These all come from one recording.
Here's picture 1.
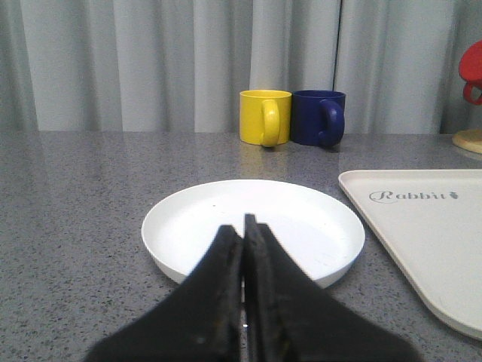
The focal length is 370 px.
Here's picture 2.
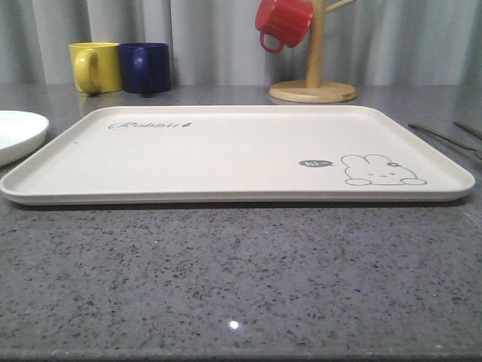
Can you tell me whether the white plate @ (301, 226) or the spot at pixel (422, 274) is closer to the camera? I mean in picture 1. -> The spot at pixel (422, 274) is nearer.
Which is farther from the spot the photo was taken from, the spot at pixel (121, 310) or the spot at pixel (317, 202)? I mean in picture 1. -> The spot at pixel (317, 202) sits farther back.
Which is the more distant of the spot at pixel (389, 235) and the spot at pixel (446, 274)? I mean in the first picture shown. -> Looks like the spot at pixel (389, 235).
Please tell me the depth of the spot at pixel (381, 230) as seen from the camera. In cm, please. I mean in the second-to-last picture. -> 33.9 cm from the camera.
